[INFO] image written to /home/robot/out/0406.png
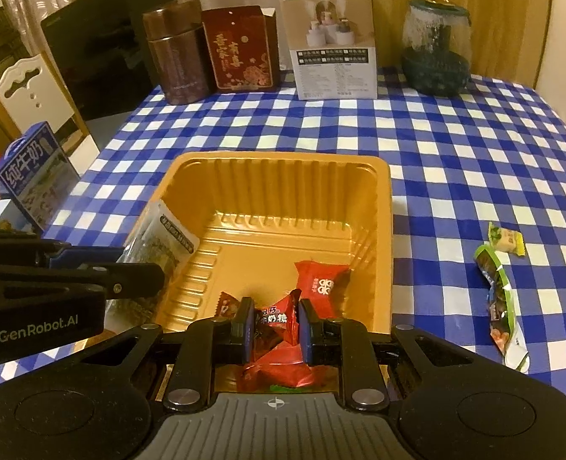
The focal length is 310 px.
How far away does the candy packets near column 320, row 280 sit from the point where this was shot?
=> About 24.8 centimeters.
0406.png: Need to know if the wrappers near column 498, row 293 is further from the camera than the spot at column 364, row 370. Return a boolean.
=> True
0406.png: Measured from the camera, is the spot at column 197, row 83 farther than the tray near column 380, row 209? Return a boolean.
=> True
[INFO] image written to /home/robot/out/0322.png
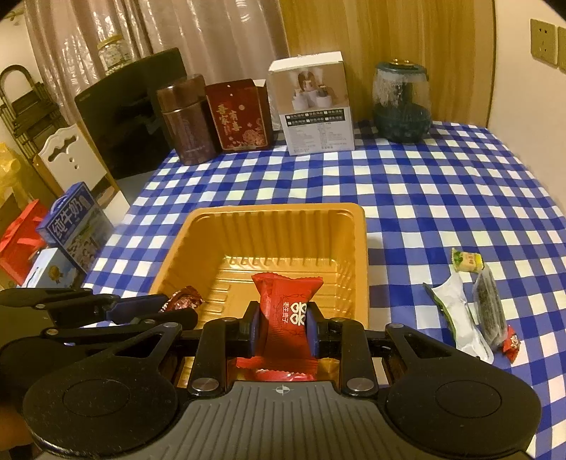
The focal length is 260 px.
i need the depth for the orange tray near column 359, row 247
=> About 24.3 centimeters.
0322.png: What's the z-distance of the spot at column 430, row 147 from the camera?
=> About 45.3 centimeters.
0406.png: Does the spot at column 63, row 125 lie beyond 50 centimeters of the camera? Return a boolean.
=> True
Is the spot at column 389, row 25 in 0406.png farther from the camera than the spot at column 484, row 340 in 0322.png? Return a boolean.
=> True
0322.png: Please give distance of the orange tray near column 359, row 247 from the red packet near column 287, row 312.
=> About 13.3 centimeters.
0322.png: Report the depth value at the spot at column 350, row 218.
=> About 27.7 centimeters.
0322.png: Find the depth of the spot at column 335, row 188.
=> About 41.5 centimeters.
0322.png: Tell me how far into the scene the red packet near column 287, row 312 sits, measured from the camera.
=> About 13.5 centimeters.
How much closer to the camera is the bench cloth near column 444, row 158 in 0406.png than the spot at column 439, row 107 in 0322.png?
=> 13.7 centimeters.
